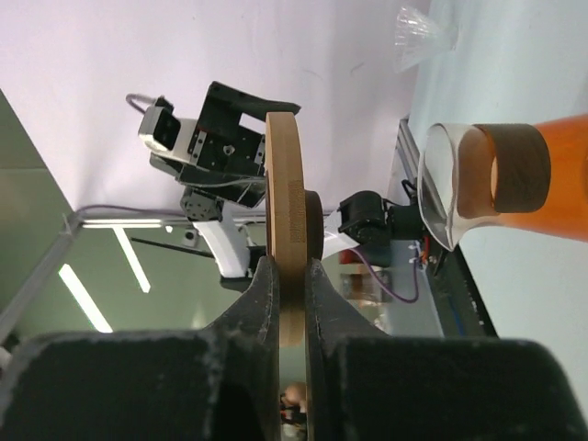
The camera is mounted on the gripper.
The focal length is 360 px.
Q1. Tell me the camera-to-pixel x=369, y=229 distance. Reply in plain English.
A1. 0.612 m, roughly.

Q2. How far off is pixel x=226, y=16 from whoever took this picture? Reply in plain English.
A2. Somewhere near 0.711 m.

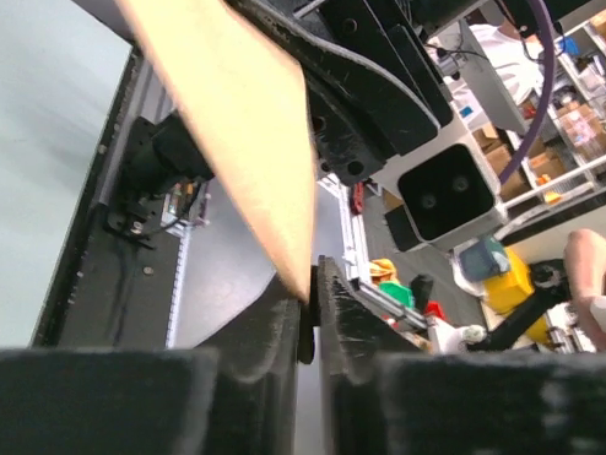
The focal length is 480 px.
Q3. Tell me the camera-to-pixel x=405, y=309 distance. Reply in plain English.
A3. 1.043 m, roughly.

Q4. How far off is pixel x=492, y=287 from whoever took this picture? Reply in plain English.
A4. Somewhere near 4.183 m.

